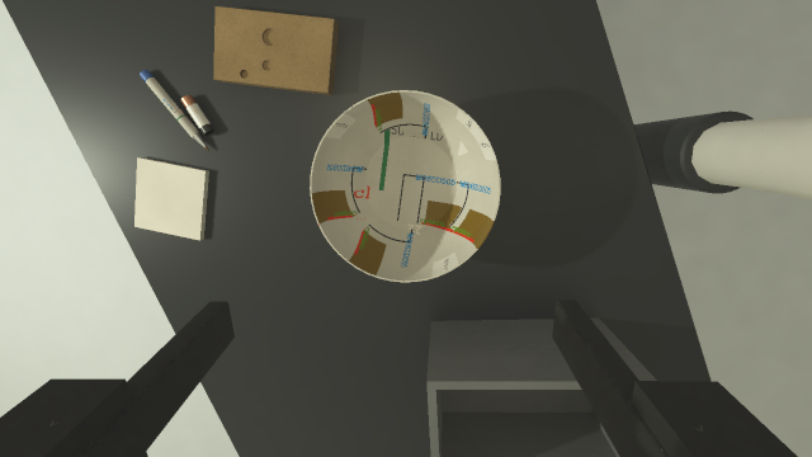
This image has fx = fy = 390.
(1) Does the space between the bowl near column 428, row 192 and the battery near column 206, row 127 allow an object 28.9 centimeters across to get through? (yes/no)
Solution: no
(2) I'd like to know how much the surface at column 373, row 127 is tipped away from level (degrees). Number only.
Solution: 56
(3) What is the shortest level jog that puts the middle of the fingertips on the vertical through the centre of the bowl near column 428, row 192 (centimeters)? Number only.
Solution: 2.9
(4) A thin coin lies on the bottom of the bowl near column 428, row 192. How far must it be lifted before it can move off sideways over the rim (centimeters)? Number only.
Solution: 8.8
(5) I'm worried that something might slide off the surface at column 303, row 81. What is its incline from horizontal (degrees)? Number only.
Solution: 1
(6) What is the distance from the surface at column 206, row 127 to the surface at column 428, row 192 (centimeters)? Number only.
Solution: 28.9
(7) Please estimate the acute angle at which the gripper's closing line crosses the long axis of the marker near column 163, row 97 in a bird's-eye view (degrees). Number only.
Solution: 53
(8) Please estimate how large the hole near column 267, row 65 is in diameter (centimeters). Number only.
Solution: 1.2
